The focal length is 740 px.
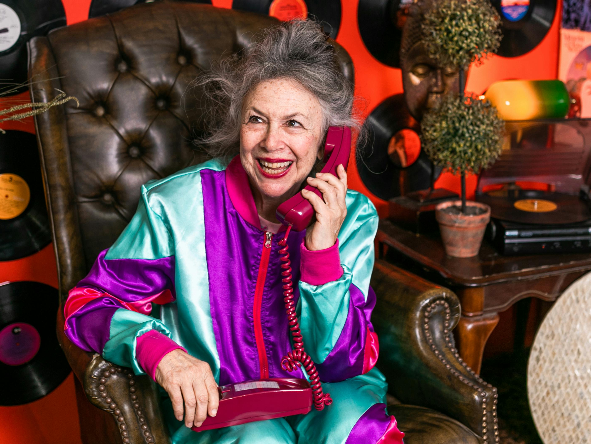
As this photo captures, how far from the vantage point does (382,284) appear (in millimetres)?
1951

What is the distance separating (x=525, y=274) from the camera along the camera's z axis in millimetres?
2121

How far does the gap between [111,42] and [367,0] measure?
960mm

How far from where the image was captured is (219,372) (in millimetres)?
1674

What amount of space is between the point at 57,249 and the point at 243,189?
0.54 metres

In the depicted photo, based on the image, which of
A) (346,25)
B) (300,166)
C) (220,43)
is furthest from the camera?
(346,25)

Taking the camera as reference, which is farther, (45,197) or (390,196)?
(390,196)

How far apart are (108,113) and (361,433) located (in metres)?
1.06

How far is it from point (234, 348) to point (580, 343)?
43.0 inches

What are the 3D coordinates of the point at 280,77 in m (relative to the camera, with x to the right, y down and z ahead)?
(-0.03, -0.32, 1.62)

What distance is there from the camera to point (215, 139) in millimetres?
1799

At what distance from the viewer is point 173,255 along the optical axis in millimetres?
1661

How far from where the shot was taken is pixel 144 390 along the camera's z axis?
59.3 inches

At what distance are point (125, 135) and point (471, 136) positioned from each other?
37.6 inches

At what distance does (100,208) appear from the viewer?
198cm

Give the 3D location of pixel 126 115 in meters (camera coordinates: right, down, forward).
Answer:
(-0.46, -0.29, 1.99)

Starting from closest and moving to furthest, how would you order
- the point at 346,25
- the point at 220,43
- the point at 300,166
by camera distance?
the point at 300,166
the point at 220,43
the point at 346,25

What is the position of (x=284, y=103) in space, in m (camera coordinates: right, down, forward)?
(-0.02, -0.25, 1.59)

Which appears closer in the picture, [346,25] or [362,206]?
[362,206]

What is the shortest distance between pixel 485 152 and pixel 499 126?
0.10 meters

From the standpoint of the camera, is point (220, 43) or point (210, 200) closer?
point (210, 200)

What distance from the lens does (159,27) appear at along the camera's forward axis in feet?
6.61

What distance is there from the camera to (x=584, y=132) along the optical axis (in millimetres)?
2298
